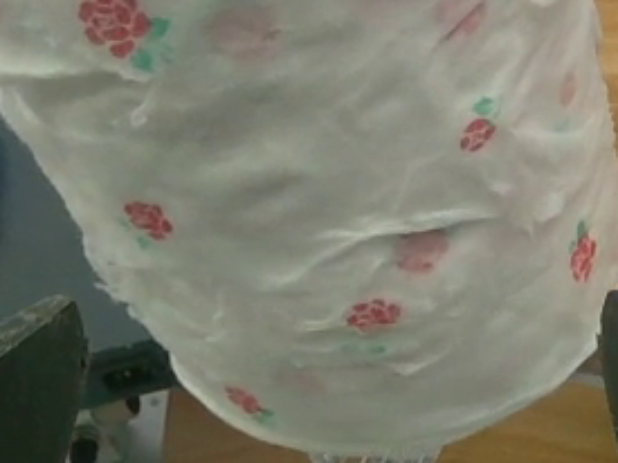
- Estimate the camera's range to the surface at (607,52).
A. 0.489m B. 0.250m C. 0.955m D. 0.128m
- B. 0.250m
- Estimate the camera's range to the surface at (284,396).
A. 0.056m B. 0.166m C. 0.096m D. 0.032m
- B. 0.166m
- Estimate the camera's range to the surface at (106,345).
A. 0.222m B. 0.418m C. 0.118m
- B. 0.418m
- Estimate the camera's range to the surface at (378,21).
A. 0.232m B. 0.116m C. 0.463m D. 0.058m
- B. 0.116m
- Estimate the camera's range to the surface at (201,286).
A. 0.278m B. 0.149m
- B. 0.149m
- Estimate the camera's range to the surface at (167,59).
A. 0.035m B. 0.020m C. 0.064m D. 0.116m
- D. 0.116m
